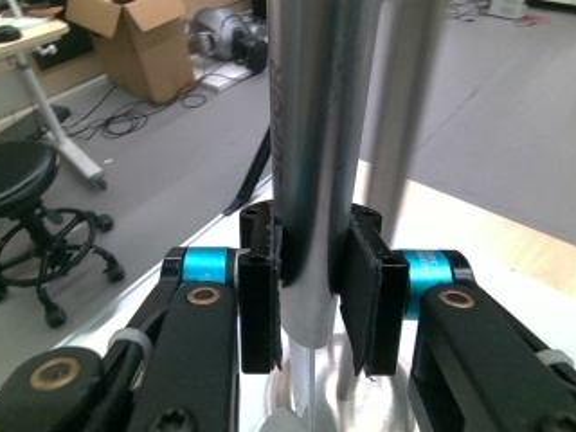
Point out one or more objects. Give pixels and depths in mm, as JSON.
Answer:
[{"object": "black rolling stool", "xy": [0, 186], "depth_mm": 953}]

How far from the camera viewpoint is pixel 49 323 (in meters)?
1.131

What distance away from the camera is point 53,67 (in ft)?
7.144

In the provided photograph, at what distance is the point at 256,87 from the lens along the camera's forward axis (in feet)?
7.095

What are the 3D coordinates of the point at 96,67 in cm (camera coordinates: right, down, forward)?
(-119.3, -92.4, 236.5)

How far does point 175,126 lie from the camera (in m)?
1.934

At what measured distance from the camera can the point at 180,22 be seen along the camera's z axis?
1933 mm

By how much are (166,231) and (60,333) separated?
18.89 inches

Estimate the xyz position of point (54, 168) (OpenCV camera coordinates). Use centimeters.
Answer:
(-63.5, -13.0, 103.1)

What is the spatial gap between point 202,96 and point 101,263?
1.171 metres

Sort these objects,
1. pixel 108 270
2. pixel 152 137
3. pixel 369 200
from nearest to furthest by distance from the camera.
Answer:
pixel 369 200 → pixel 108 270 → pixel 152 137

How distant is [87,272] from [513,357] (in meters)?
1.439

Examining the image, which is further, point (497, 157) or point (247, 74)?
point (247, 74)

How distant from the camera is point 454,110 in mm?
1882

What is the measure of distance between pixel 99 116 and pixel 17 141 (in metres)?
1.036

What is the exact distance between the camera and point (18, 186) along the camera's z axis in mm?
956

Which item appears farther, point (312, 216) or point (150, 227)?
point (150, 227)

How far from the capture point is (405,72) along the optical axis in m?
0.143
